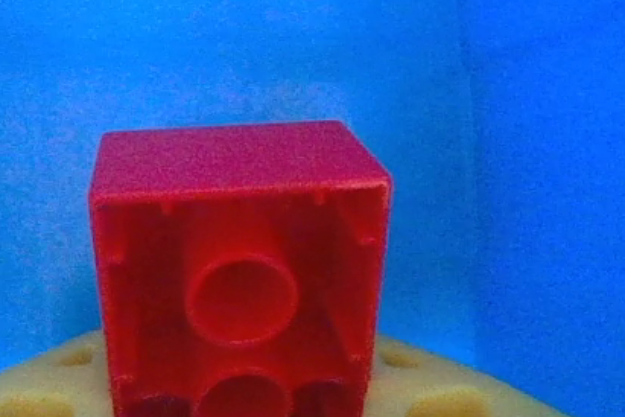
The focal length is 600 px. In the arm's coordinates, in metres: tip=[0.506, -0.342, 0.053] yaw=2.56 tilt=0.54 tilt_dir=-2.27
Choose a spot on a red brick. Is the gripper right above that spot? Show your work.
Red brick: pixel (241, 299)
Where the gripper would land: (233, 370)
Offset right in the picture ≈ -0.001 m
Offset up in the picture ≈ 0.015 m
Picture right, in the arm's axes = (cos(yaw), sin(yaw)) = (cos(2.56), sin(2.56)) = (-0.836, 0.549)
Picture up, in the arm's axes = (-sin(yaw), cos(yaw)) = (-0.549, -0.836)
Move = offset right × picture right + offset up × picture up = -0.001 × (-0.836, 0.549) + 0.015 × (-0.549, -0.836) = (-0.007, -0.013) m
Target = tip + move = (0.506, -0.342) + (-0.007, -0.013) = (0.499, -0.355) m
Distance to move = √((-0.007)² + (-0.013)²) = 0.015 m
Lined up (within 0.02 m)? 0.015 < 0.02, so yes
